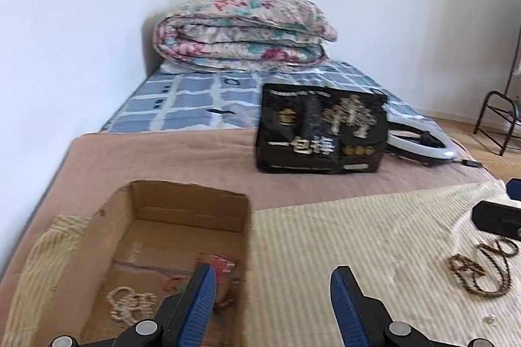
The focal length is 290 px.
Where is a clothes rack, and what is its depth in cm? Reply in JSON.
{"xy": [509, 115], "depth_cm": 152.0}
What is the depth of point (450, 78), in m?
1.740
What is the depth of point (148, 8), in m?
0.950
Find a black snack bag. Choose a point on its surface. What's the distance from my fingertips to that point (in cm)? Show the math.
Where the fingertips would meet: pixel (270, 274), depth ≈ 13.1 cm
Black snack bag: pixel (311, 128), depth ≈ 48.4 cm
Forward = object depth - fingertip depth = 48.4 - 13.1 = 35.3 cm
Right of the fingertips ≈ 6.8 cm
Down from the fingertips ≈ -15.2 cm
Total distance = √(forward² + right² + down²) = √(35.3² + 6.8² + (-15.2)²) = 39.0 cm
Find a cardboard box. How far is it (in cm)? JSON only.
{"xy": [146, 239], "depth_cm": 34.4}
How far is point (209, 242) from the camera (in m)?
0.356
